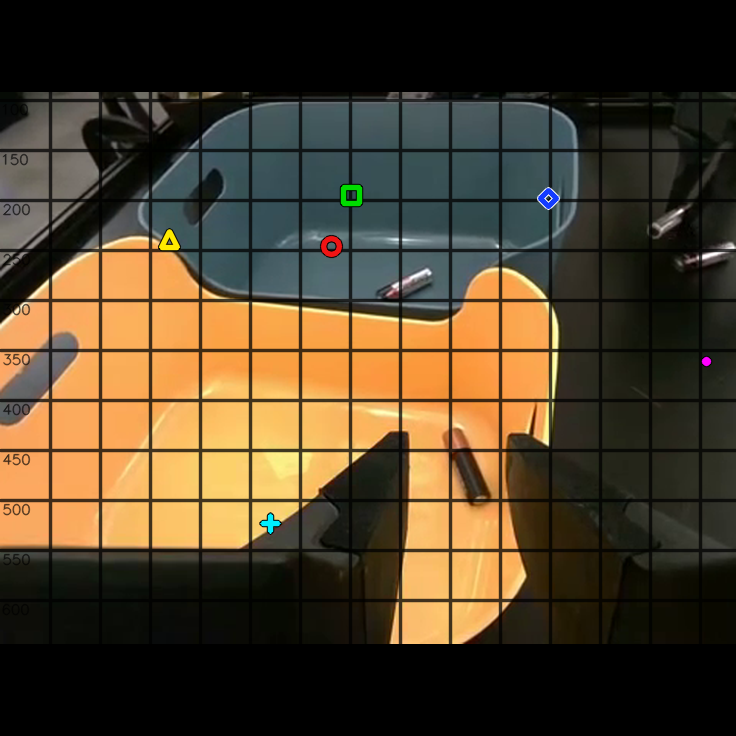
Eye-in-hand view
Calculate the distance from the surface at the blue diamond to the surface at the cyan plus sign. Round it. Estimated: 33cm.
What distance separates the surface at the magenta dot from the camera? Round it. Estimated at 36cm.
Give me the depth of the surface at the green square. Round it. That's 51cm.
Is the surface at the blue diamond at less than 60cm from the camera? Yes.
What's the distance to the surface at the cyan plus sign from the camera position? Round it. About 30cm from the camera.
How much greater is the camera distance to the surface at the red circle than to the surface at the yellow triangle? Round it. Around 15cm deeper.
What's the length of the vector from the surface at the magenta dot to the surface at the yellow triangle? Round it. Looks like 41cm.
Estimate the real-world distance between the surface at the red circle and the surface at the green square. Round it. Around 5cm.
